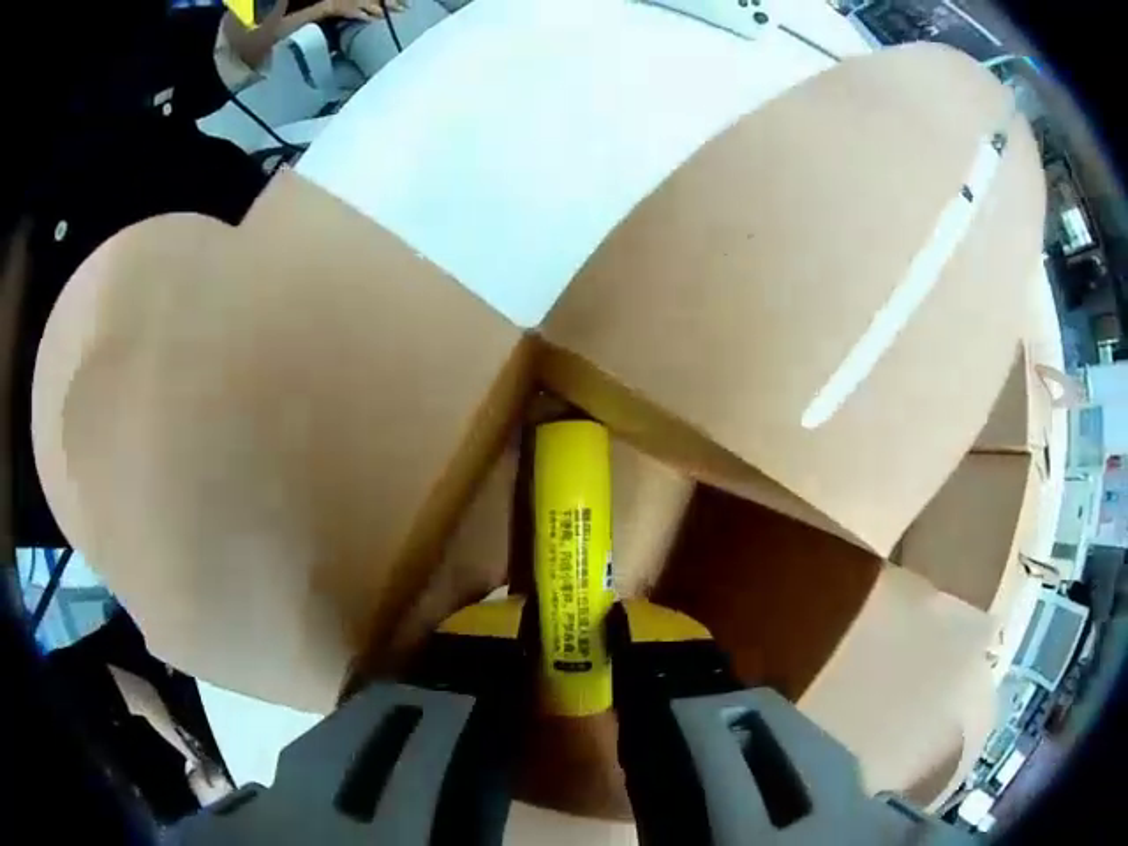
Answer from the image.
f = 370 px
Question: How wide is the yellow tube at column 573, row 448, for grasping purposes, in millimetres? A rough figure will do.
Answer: 22 mm

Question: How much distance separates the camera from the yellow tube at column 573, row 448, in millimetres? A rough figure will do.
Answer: 104 mm

